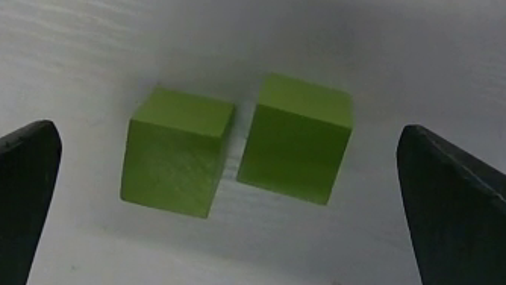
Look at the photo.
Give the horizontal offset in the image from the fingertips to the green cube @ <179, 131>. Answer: Left by 0.5 in
